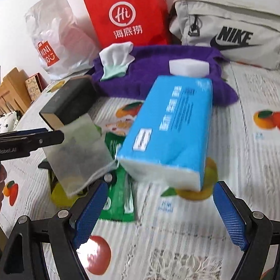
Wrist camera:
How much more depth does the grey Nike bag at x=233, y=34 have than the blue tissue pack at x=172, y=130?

Approximately 0.109 m

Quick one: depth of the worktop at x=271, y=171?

Approximately 0.146 m

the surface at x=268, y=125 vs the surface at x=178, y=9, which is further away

The surface at x=178, y=9

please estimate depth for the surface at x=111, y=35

Approximately 0.420 m

